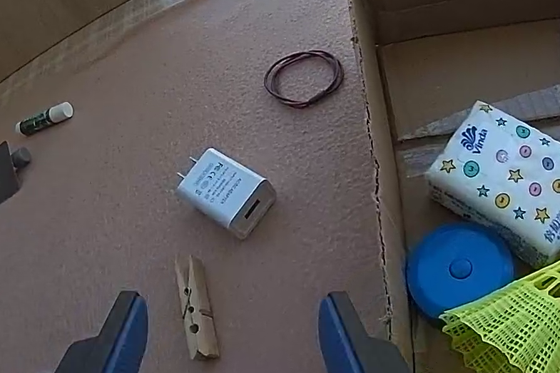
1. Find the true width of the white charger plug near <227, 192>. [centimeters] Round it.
3 cm.
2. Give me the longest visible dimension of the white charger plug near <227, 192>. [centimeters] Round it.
5 cm.
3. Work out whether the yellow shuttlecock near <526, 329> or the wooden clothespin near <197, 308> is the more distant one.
The wooden clothespin.
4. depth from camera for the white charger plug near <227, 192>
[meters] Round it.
0.25 m.
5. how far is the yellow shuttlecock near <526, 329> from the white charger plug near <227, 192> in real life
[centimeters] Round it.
17 cm.
